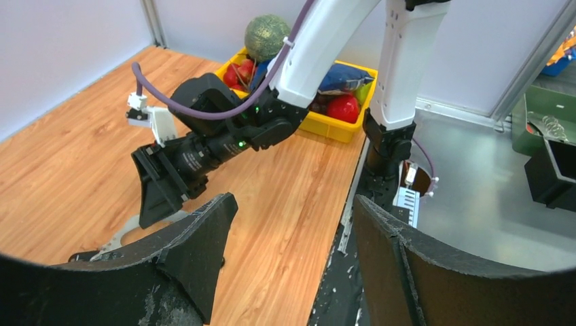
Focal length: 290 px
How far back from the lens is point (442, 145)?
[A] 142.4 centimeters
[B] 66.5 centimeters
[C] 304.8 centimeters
[B] 66.5 centimeters

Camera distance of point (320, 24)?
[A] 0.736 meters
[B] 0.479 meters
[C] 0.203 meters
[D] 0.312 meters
[D] 0.312 meters

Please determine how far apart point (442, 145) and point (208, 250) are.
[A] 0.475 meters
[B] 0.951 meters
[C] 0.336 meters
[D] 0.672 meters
[D] 0.672 meters

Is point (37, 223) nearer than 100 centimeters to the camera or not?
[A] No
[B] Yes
[B] Yes

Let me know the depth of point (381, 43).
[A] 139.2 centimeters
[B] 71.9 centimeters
[B] 71.9 centimeters

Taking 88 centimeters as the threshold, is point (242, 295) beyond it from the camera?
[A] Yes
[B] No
[B] No

